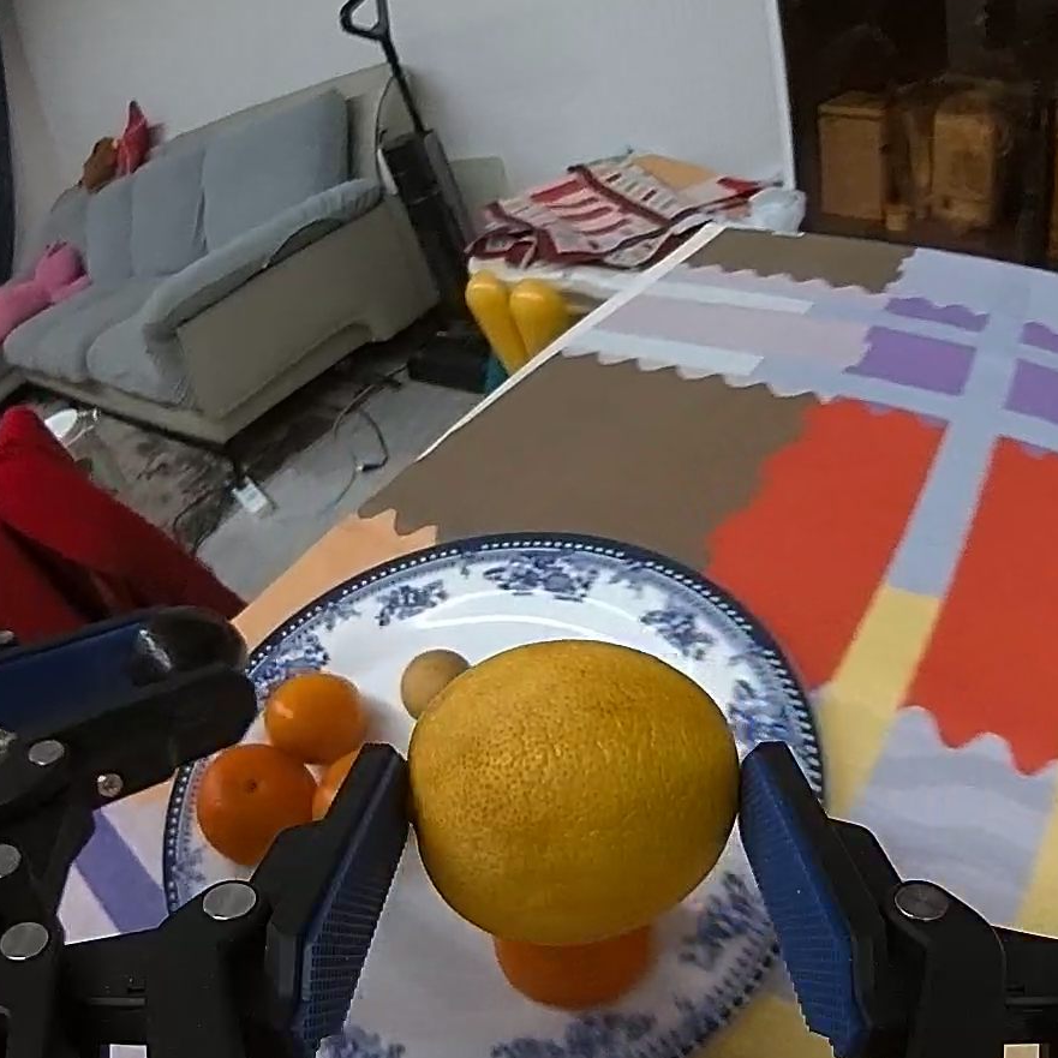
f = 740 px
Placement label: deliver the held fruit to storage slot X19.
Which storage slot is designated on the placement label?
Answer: The designated storage slot is X19.
How far does the orange at column 575, row 969 lie from the point of view of this shot? Answer in a sentence.
Answer: The camera sees the orange at column 575, row 969 at a depth of 0.15 metres.
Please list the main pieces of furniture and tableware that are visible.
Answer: Sofa, table, plate
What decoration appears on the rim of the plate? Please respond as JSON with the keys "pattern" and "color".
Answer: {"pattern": "floral", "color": "blue"}
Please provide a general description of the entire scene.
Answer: A gripper with blue pads holds a large yellow fruit above a plate on which several smaller orange fruits rest. The plate sits on a table with a colorful covering. A sofa stands against a pale wall in the background.
What's the large yellow citrus at column 575, row 813's width? Answer in a sentence.
Answer: The physical width of the large yellow citrus at column 575, row 813 comes out to 0.05 metres.
